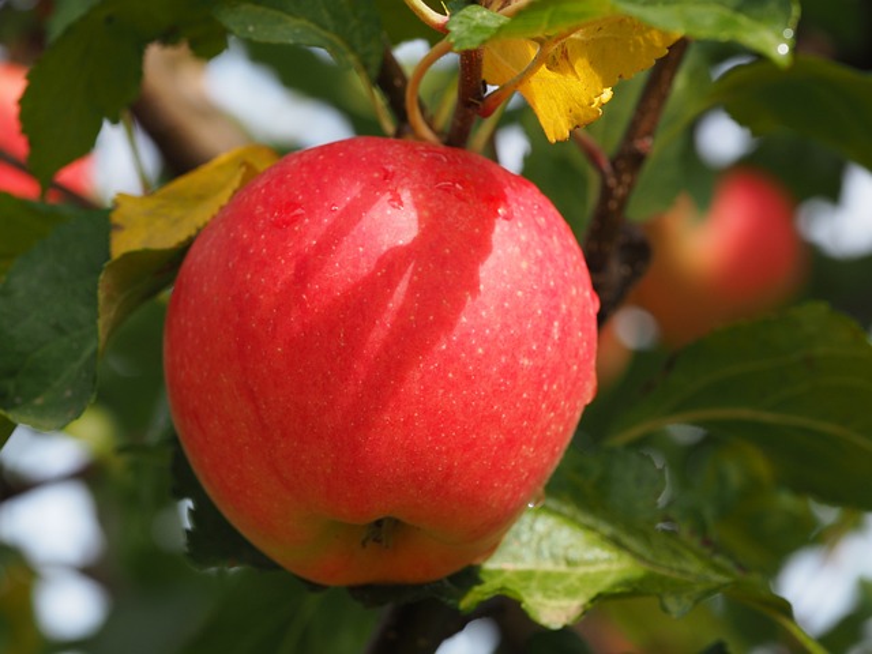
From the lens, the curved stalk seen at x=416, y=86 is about 32cm away.
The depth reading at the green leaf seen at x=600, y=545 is 35cm.
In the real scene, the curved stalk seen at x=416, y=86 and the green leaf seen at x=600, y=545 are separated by 9cm, point to point.
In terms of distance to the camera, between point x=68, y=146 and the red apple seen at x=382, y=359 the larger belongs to point x=68, y=146.
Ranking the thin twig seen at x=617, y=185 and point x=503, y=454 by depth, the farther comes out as the thin twig seen at x=617, y=185.
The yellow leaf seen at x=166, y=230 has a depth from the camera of 34cm.
